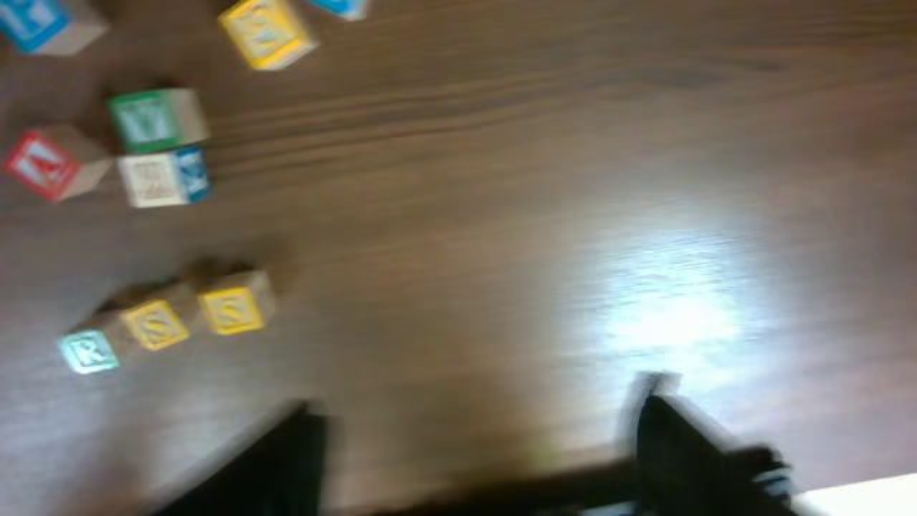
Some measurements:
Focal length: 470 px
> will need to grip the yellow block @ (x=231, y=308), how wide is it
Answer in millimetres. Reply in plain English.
The real width of the yellow block @ (x=231, y=308) is roughly 33 mm.
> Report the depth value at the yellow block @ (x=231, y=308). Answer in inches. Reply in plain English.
The z-distance from the camera to the yellow block @ (x=231, y=308) is 11.8 in.
